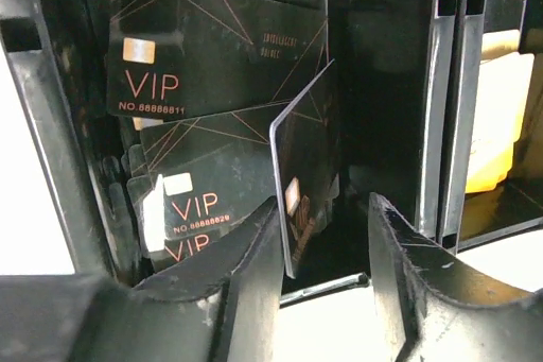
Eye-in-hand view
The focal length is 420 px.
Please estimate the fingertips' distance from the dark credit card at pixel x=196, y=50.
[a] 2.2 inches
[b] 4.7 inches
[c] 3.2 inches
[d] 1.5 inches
c
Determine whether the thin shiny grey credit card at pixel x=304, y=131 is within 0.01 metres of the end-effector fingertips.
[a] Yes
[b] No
b
